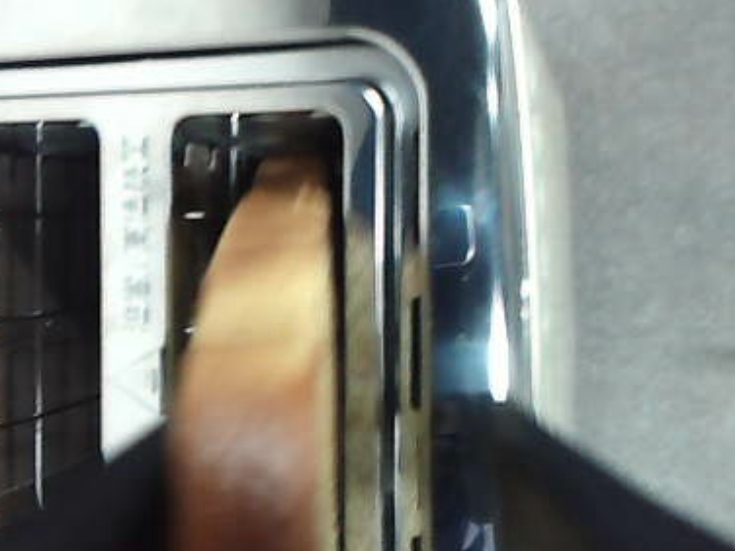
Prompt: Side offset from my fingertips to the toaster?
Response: left 4.1 centimeters

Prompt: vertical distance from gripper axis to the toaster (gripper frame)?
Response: up 5.2 centimeters

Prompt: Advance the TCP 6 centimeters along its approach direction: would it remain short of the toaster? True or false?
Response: true

